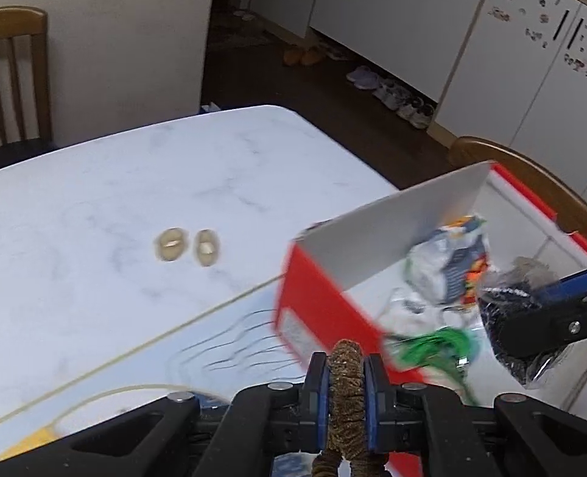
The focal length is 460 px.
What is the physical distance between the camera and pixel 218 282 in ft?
1.382

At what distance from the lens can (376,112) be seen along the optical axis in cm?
232.4

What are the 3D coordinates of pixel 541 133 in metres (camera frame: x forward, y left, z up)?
(1.733, -1.062, 0.468)

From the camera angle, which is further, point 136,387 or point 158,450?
point 136,387

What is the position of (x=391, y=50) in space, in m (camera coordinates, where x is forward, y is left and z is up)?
(2.193, -0.489, 0.980)

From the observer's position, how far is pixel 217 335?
38.2cm

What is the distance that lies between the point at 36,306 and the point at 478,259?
43.2 cm

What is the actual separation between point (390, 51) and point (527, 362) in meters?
2.316

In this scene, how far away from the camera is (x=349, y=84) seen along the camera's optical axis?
2502 mm

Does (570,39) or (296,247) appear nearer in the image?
(296,247)

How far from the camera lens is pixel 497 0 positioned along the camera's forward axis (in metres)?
1.654

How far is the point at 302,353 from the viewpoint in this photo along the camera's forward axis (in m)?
0.364

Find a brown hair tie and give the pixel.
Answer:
(346,379)

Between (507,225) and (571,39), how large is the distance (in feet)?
5.086

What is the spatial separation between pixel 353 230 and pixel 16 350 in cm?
30.5

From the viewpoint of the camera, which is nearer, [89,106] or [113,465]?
[113,465]

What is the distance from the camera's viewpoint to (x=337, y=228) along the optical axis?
35.0cm

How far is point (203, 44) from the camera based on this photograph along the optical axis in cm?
131.9
